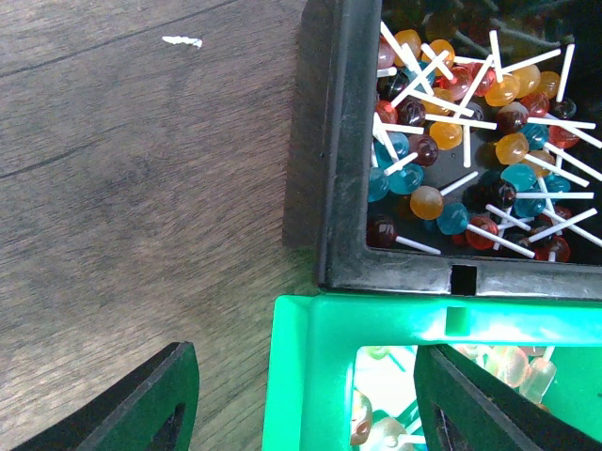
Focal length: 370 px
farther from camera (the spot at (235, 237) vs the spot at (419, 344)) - The spot at (235, 237)
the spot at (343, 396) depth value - 8.1 cm
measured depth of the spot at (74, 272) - 13.3 cm
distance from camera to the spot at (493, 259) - 9.5 cm
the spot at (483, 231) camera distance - 16.3 cm
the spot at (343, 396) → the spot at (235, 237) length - 8.5 cm
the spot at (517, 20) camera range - 16.3 cm
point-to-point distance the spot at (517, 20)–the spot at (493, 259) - 13.1 cm
